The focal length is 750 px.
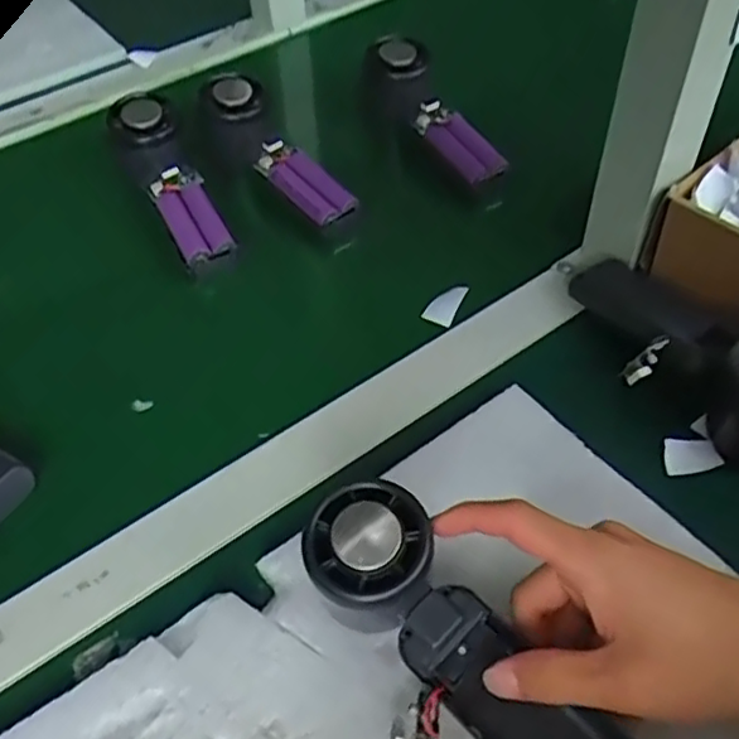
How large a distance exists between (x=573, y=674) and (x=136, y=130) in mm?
470

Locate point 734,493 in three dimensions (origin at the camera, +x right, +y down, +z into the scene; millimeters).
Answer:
(194, 66, 398)

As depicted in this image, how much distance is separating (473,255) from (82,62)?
0.425m

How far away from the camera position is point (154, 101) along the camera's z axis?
1.820ft

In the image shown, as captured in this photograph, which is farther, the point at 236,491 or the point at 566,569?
the point at 236,491

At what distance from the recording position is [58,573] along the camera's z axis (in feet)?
1.250

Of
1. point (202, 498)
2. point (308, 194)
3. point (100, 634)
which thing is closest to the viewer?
point (100, 634)

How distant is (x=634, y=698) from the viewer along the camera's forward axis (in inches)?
11.01

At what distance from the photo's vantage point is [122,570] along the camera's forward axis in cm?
38.0

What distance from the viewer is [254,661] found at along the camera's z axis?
34.1cm

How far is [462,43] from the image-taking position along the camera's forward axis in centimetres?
76.6

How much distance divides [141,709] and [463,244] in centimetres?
39.0

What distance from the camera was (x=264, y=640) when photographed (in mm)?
346

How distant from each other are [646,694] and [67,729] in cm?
24.1

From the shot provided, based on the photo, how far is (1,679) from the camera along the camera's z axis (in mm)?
351

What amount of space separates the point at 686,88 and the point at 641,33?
0.038 meters

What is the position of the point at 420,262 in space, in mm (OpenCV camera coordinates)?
(41, -86, 607)

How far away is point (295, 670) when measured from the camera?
33.8 centimetres

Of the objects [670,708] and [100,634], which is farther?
[100,634]

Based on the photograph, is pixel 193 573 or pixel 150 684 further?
pixel 193 573

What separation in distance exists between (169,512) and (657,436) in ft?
0.879

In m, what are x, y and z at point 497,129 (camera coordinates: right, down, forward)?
(0.139, -0.260, 0.813)

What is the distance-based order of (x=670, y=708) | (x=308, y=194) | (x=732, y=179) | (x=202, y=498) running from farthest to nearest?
(x=308, y=194), (x=732, y=179), (x=202, y=498), (x=670, y=708)
